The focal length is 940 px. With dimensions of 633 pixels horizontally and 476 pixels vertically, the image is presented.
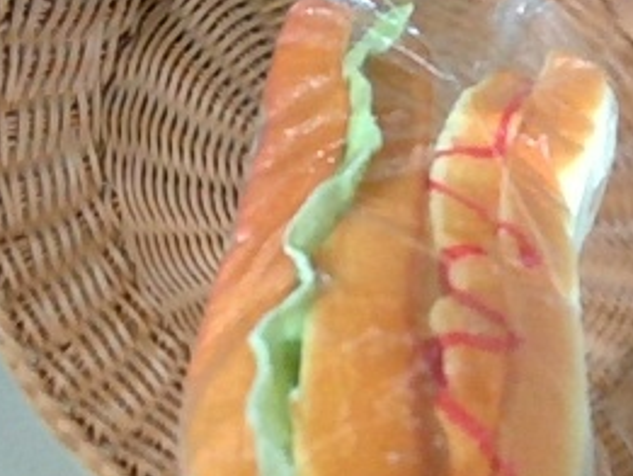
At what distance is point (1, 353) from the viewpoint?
0.378 metres

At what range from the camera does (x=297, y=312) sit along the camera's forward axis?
0.352 feet

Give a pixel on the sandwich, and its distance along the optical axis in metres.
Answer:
(398,365), 0.102 metres

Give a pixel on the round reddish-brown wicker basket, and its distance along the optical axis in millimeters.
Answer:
(83, 95), 365 millimeters

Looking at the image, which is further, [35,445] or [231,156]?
[35,445]

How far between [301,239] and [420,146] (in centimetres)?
2.0

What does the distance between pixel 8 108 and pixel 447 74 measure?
25.5 cm

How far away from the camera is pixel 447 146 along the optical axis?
4.63 inches

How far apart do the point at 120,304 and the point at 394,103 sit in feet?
0.950

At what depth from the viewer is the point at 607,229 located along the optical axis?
31.5 cm

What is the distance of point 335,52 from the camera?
130 mm

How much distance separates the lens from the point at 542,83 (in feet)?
0.413

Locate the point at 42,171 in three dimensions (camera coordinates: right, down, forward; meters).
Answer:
(-0.099, -0.026, 0.367)

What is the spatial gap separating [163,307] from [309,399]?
11.90 inches

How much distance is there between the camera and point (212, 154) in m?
0.358

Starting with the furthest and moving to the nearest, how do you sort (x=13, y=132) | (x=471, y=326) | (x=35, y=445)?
(x=35, y=445), (x=13, y=132), (x=471, y=326)

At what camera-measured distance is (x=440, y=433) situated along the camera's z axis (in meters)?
0.098

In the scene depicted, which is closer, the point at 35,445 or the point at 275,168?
the point at 275,168

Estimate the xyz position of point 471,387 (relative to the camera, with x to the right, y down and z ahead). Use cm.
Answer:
(1.7, 1.6, 10.0)
